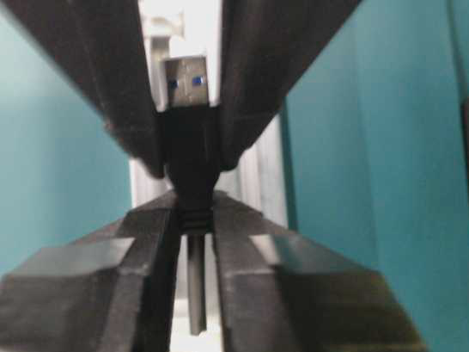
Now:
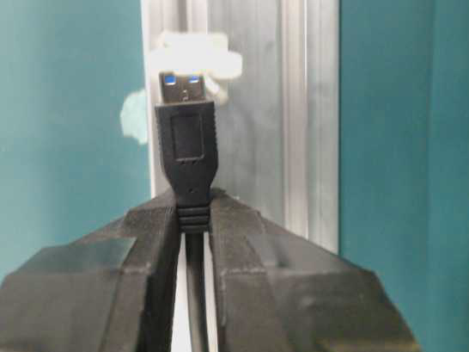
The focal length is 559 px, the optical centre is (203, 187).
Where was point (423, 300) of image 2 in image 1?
[371, 226]
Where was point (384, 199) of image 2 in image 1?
[326, 139]
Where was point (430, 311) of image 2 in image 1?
[379, 236]
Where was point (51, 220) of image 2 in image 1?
[53, 160]
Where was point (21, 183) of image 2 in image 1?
[31, 131]
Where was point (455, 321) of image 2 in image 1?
[403, 245]
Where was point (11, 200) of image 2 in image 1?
[23, 144]
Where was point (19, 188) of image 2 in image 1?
[29, 135]
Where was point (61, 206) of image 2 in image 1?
[62, 149]
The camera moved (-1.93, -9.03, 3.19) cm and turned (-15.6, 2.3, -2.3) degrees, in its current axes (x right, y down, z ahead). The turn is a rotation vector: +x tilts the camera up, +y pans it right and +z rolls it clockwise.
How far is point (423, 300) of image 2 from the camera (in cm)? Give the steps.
Same point in image 1: (371, 226)
Lens distortion: small
Corrected for the turn = (371, 226) rotated by (15.6, -2.3, 2.3) degrees = (351, 79)
Disparity in y = 79 − 300 = -221 px
Pixels from centre = 79 − 187 = -108 px
Depth = (focal length × move down − pixels from centre × move ahead) ÷ disparity = (559 × (-9.03) − (-108) × 3.19) ÷ (-221) = (-5047.77 − (-344.52)) ÷ (-221) = -4703.25 ÷ (-221) = 21.3 cm
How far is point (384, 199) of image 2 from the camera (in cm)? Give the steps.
Same point in image 1: (326, 139)
Lens distortion: small
Corrected for the turn = (326, 139) rotated by (15.6, -2.3, 2.3) degrees = (315, -16)
Disparity in y = -16 − 199 = -215 px
Pixels from centre = -16 − 187 = -203 px
Depth = (focal length × move down − pixels from centre × move ahead) ÷ disparity = (559 × (-9.03) − (-203) × 3.19) ÷ (-215) = (-5047.77 − (-647.57)) ÷ (-215) = -4400.2 ÷ (-215) = 20.5 cm
